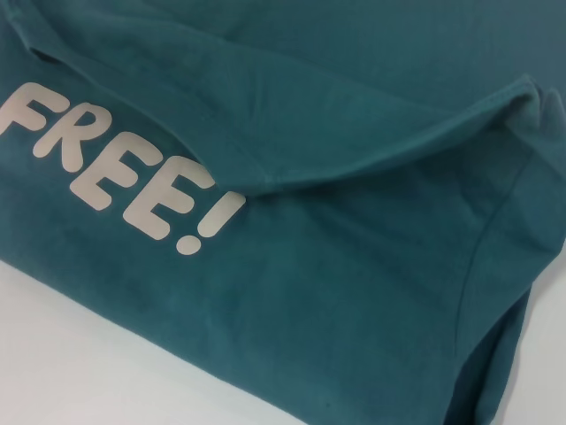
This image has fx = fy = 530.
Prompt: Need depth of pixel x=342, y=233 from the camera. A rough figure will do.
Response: Estimated at 29cm.

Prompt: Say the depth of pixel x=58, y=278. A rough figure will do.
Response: About 30cm from the camera.

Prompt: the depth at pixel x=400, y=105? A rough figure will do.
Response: It's 31cm away.

